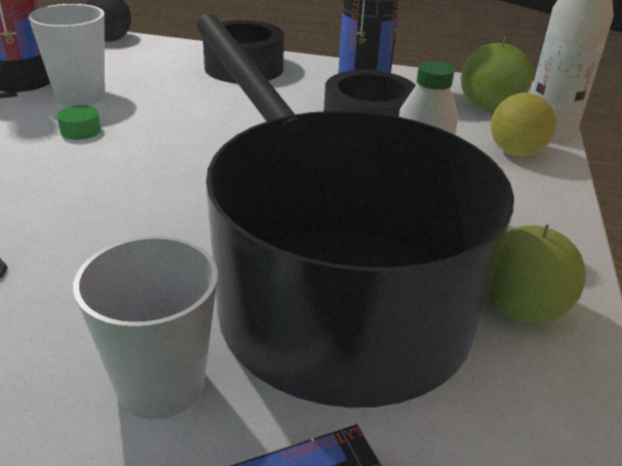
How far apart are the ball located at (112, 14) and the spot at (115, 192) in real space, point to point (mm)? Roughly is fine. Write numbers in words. three hundred ninety-six millimetres
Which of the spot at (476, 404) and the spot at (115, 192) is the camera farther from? the spot at (115, 192)
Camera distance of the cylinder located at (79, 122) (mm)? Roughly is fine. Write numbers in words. six hundred eighty millimetres
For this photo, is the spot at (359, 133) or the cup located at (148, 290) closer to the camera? the cup located at (148, 290)
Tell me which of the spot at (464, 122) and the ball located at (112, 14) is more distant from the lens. the ball located at (112, 14)
